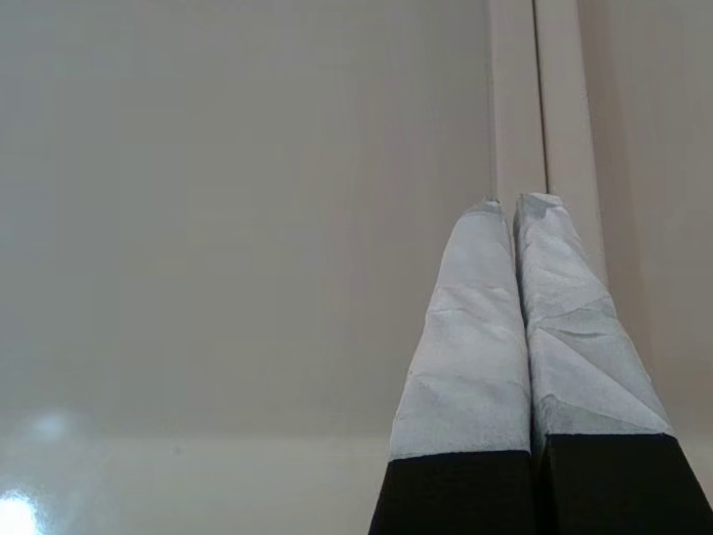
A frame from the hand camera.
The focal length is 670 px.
**What distance separates the point at (93, 444) from the camera, in cm? Roughly is fine.**
16 cm

**which one is more distant the point at (182, 174) or the point at (71, 485)**
The point at (182, 174)

**Give me the depth of the point at (42, 387). (Unit: cm) Roughly is fine.**
17 cm

**How far into the scene is the point at (89, 173), counting from the camera, in cm? Roughly is fine.**
19 cm

**Report the depth value at the point at (91, 247). (Unit: cm) Roughly is fine.**
18 cm

**How far is the point at (205, 374) from where the picture was taken, in cm? Roughly is fine.**
16 cm

